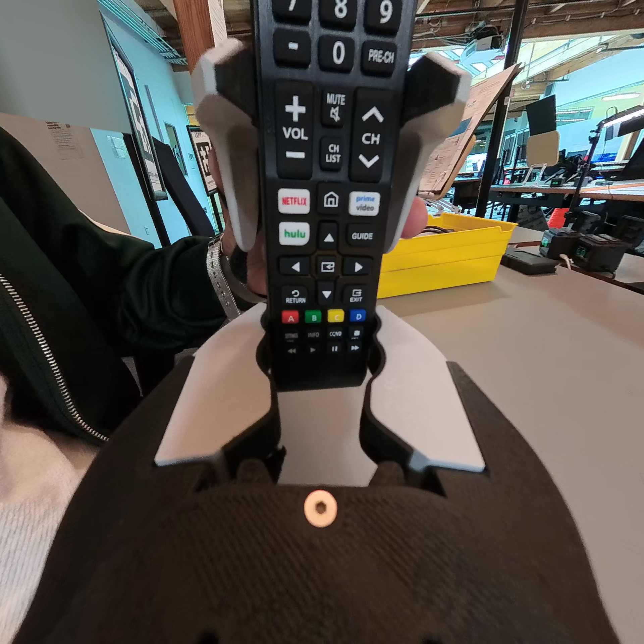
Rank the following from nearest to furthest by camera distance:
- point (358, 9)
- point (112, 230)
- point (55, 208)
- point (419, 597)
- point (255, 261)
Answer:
1. point (419, 597)
2. point (358, 9)
3. point (255, 261)
4. point (55, 208)
5. point (112, 230)

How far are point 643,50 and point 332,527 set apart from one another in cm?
872.9

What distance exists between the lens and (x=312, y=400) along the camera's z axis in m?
0.27

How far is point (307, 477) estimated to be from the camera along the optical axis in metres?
0.20

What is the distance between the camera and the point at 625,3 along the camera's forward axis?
4.34m

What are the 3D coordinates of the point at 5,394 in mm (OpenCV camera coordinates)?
(-200, 46, 171)

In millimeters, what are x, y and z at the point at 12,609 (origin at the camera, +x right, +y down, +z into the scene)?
(-150, 139, 131)

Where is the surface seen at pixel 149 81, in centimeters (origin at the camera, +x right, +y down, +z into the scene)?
(-256.4, -358.8, 402.3)

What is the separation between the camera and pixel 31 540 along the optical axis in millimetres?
147

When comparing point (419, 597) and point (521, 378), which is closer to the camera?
point (419, 597)

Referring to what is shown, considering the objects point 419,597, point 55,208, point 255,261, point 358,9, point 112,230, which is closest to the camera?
point 419,597

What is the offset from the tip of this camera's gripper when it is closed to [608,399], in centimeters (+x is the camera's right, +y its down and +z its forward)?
(25.9, 7.8, 9.9)

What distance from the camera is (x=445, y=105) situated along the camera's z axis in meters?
0.07

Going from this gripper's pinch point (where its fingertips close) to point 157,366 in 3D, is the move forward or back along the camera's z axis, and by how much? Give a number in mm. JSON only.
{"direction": "forward", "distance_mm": 240}

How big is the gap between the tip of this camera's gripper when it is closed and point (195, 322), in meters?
0.19

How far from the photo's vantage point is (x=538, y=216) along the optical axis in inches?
117.28

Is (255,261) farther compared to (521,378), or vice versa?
(521,378)

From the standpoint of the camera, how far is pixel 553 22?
15.267ft

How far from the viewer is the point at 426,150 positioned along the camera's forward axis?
94mm

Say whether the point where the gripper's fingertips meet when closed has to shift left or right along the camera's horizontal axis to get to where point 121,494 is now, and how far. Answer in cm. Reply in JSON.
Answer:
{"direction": "left", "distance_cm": 4.1}

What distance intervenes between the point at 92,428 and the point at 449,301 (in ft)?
1.54

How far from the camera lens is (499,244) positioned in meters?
0.46

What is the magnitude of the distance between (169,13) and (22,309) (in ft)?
20.25

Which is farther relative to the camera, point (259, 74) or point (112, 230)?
point (112, 230)

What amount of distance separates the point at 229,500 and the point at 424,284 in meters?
0.48

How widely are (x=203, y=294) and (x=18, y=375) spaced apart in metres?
0.13

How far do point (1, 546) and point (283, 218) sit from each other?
0.710 feet
